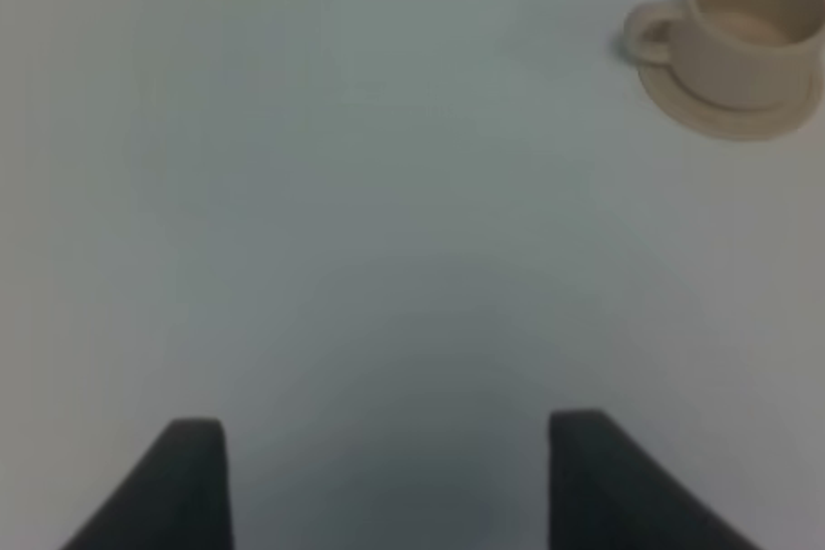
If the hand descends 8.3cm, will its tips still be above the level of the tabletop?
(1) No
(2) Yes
(2) Yes
